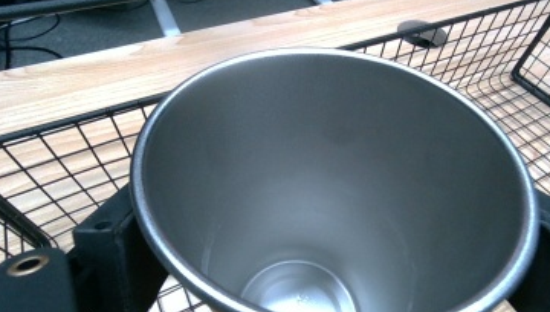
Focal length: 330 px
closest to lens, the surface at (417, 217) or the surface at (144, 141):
surface at (144, 141)
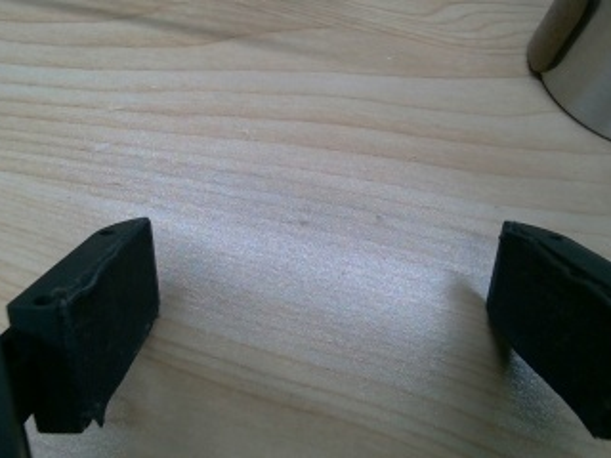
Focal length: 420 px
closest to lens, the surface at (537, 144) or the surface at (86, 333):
surface at (86, 333)
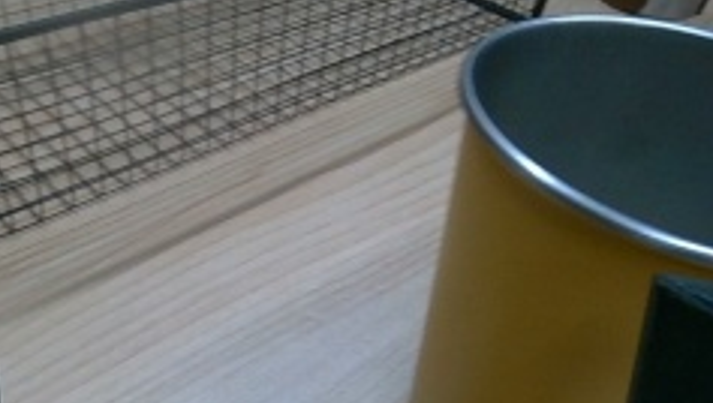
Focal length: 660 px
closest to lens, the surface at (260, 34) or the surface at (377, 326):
surface at (377, 326)
